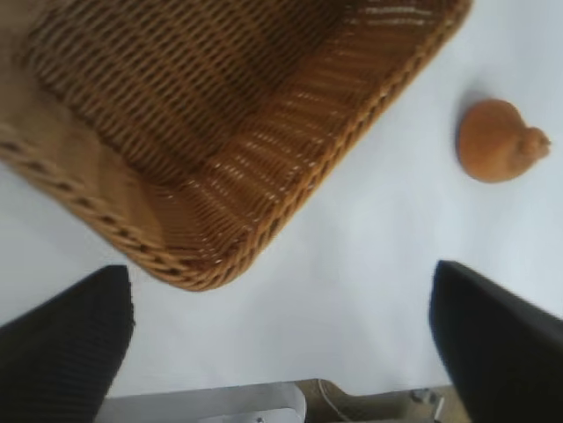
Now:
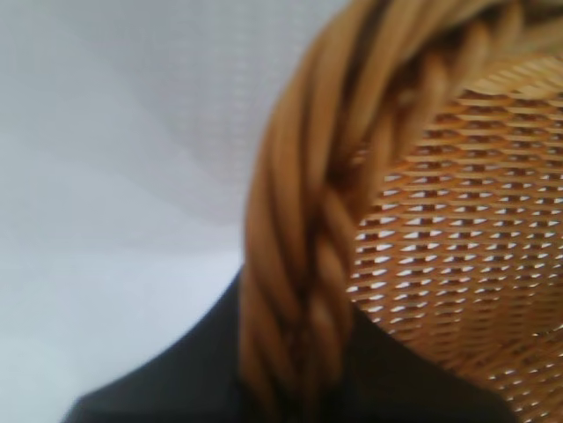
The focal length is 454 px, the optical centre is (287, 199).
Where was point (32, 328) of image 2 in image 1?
out of view
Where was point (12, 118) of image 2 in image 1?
out of view
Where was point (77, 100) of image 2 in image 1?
out of view
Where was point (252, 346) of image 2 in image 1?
on the gripper
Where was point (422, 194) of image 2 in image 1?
out of view
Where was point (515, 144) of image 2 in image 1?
out of view
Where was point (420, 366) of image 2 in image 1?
on the gripper
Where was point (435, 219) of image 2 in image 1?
out of view
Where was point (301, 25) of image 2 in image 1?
out of view
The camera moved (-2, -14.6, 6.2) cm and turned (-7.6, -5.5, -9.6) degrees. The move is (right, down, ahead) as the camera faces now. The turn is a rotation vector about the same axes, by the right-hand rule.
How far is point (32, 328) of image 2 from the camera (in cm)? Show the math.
In image 1: out of view, so can't triangulate
Estimated depth ~ 20.4 cm
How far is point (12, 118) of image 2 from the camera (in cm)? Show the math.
In image 1: out of view, so can't triangulate
Estimated depth ~ 17.2 cm
